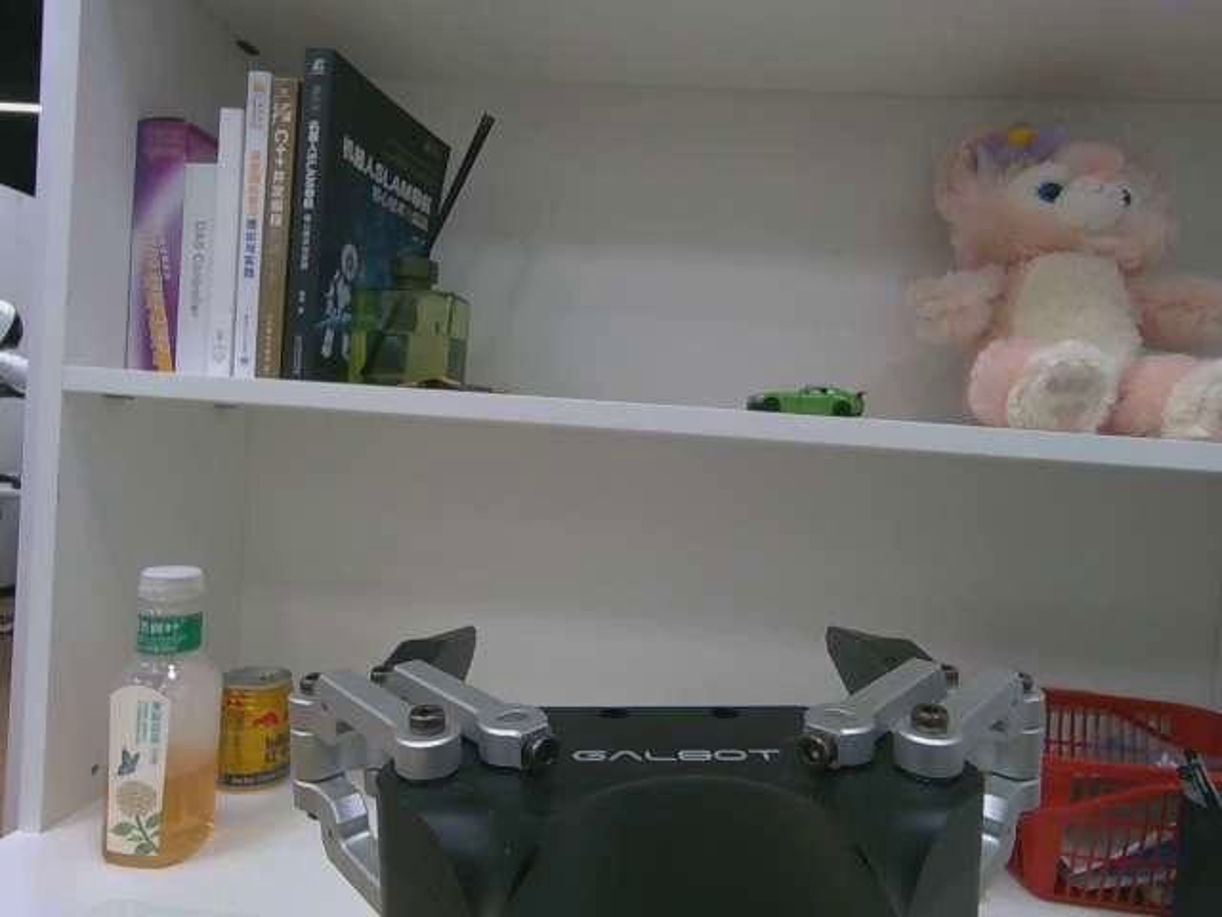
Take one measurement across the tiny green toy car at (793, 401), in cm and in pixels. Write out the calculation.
Physical size ≈ 8.1 cm
Opposite edges: (747, 401), (863, 401)
Size in pixels = 863 − 747 = 116 px
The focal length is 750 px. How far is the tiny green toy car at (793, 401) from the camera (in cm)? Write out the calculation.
Distance = focal length × physical size ÷ size in pixels = 750 × 8.1 ÷ 116 = 52.4 cm
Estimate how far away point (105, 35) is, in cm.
55.3
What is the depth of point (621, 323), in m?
0.74
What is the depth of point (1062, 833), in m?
0.55
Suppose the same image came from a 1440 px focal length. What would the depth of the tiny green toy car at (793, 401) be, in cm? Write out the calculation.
Distance = focal length × physical size ÷ size in pixels = 1440 × 8.1 ÷ 116 = 100.6 cm
